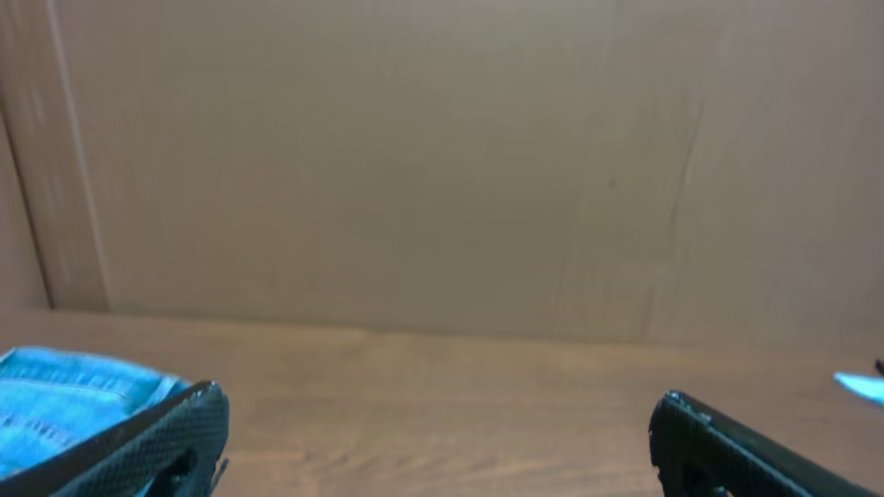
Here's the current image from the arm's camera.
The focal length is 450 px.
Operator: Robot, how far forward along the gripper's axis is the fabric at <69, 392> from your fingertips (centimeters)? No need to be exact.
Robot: 21
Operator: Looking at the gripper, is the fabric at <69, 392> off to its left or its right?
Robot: left
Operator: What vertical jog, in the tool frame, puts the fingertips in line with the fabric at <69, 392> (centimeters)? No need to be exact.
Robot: down by 20
